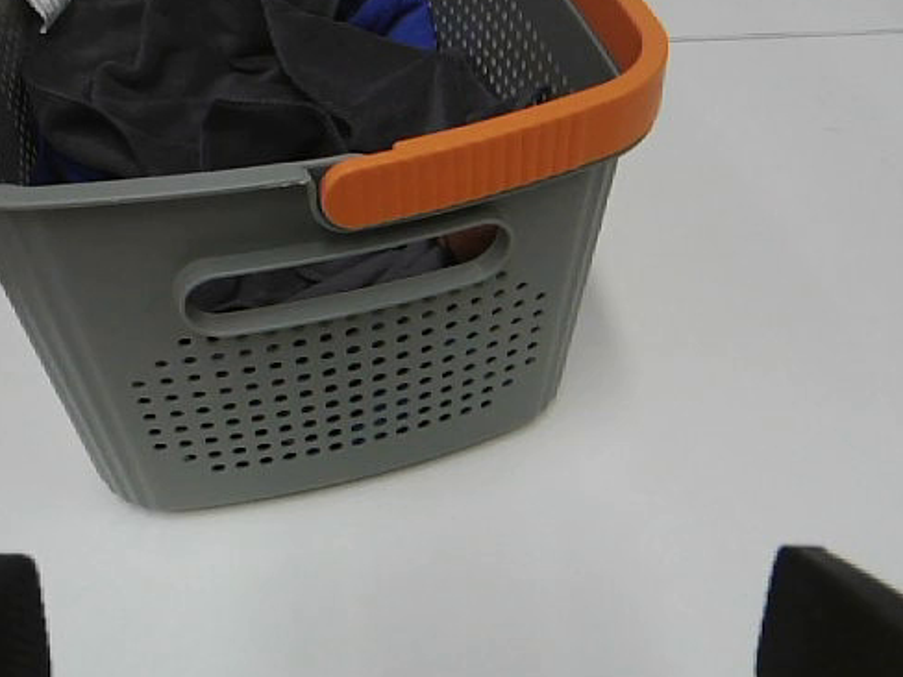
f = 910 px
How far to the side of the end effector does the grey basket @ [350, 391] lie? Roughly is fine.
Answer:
I'd say 2cm to the left.
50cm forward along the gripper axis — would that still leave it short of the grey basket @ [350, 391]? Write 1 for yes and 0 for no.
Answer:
0
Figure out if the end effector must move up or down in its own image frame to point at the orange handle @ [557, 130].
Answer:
Should be up.
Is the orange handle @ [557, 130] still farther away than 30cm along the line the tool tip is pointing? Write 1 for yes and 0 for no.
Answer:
0
